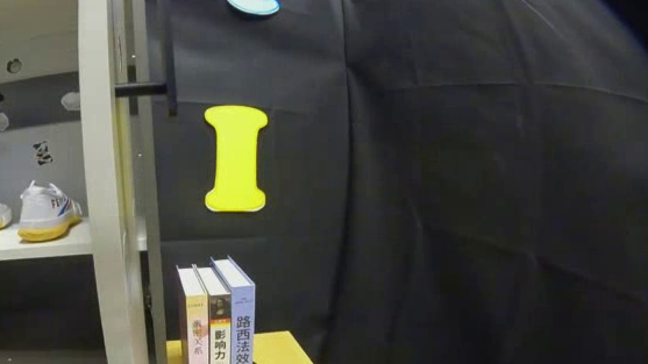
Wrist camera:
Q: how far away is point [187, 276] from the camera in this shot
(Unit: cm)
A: approximately 53.7 cm
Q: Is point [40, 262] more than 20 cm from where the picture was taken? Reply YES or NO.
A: YES
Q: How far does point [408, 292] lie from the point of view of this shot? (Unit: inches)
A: approximately 34.7 in
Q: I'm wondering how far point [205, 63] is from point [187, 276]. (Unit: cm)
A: approximately 60.2 cm
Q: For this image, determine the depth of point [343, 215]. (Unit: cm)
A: approximately 106.1 cm
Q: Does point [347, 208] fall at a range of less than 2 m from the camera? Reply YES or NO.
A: YES
